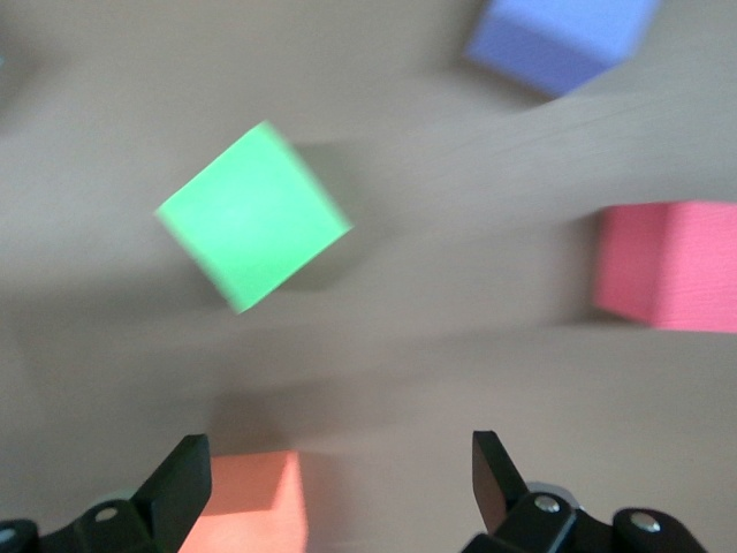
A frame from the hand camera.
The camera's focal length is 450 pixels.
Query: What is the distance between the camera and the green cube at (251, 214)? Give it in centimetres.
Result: 20.3 cm.
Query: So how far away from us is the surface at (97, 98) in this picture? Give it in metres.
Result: 0.252 m.
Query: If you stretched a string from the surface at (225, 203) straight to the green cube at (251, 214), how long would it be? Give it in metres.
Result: 0.013 m.
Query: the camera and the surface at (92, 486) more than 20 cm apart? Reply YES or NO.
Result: YES.
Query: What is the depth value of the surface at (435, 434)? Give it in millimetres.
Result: 280 mm.
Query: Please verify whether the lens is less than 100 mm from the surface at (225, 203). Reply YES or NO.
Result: NO.
